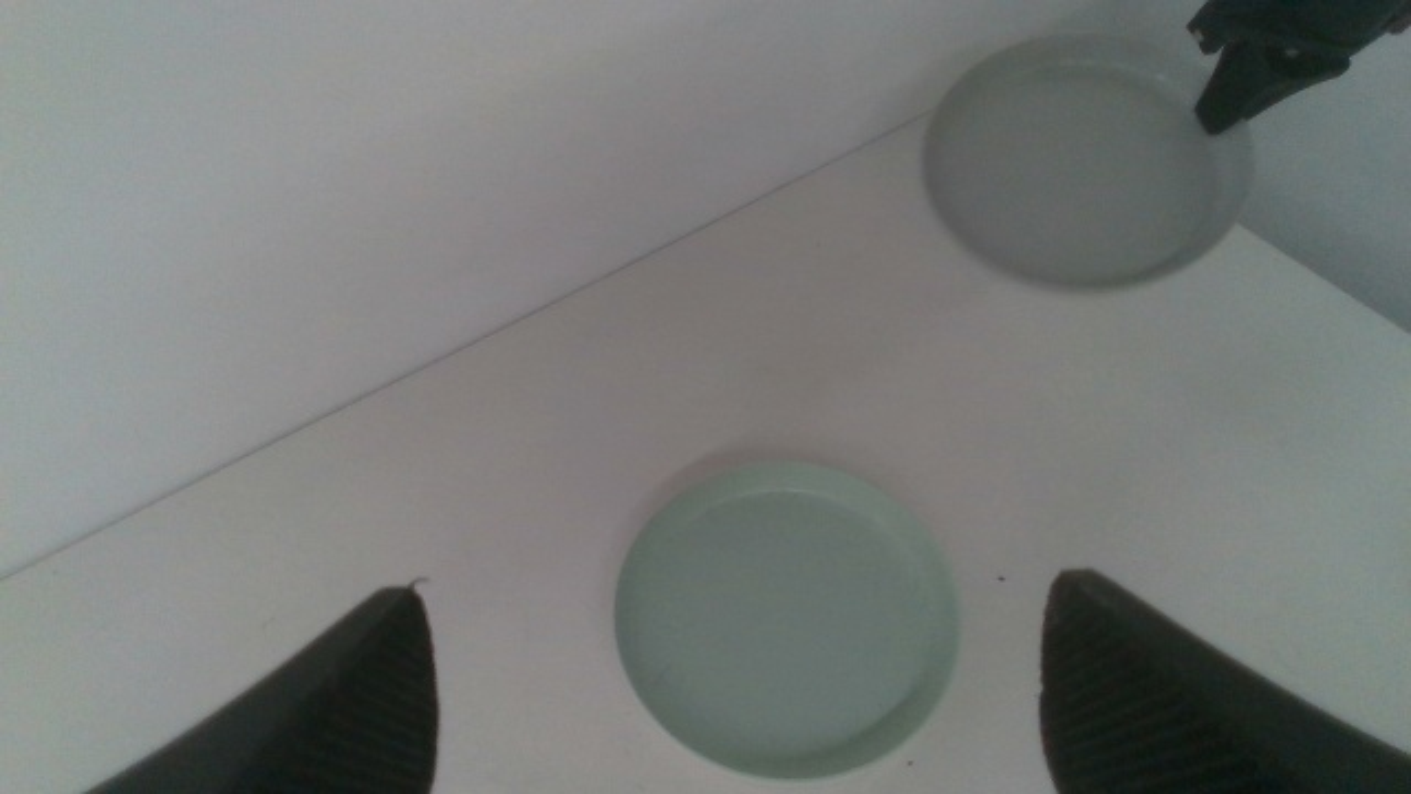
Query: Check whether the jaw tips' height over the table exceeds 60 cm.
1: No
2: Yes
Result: 1
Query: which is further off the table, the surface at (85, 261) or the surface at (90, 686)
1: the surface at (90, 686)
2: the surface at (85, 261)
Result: 2
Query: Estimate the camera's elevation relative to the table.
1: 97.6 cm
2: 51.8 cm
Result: 2
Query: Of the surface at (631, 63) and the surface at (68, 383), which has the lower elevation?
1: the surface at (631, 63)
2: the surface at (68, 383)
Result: 2
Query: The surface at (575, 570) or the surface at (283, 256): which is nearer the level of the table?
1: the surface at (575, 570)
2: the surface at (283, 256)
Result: 1
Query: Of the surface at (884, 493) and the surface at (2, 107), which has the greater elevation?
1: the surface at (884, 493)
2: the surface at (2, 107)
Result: 2
